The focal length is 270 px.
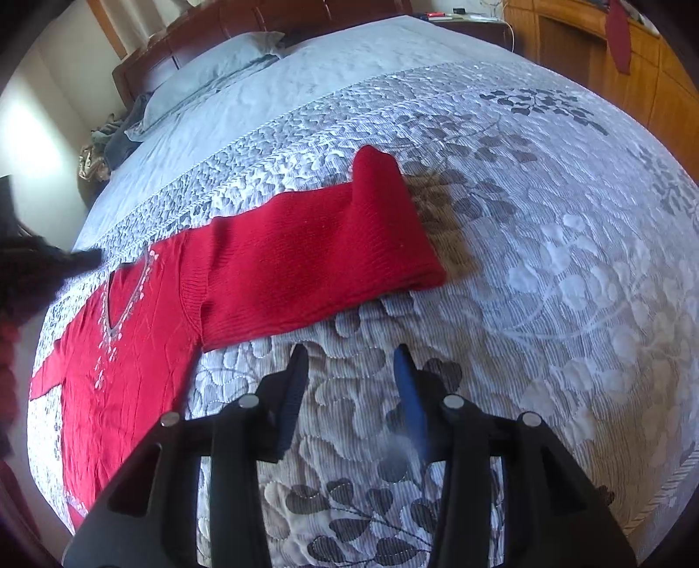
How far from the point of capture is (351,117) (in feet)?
1.060

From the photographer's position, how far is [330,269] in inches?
7.45

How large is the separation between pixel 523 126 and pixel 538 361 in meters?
0.255

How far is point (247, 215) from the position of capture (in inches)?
11.08

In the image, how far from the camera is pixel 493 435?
0.063 metres

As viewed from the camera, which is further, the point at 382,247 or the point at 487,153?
the point at 487,153

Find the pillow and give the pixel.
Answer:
[205,65]

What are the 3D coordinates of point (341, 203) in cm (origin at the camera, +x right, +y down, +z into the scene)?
(-0.7, -7.1, 22.0)

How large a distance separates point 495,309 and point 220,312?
0.716 ft

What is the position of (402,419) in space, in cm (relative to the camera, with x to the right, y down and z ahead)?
(2.9, 7.3, 13.5)

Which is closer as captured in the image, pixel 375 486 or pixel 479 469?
pixel 479 469

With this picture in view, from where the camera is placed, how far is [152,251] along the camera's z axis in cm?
34.7

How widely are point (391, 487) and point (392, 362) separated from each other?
0.075 meters

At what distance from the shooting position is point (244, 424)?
2.64 inches

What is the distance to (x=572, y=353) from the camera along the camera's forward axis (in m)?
0.115

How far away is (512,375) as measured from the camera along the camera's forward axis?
0.125 meters

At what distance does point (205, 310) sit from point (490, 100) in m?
0.422

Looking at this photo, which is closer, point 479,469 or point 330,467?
point 479,469
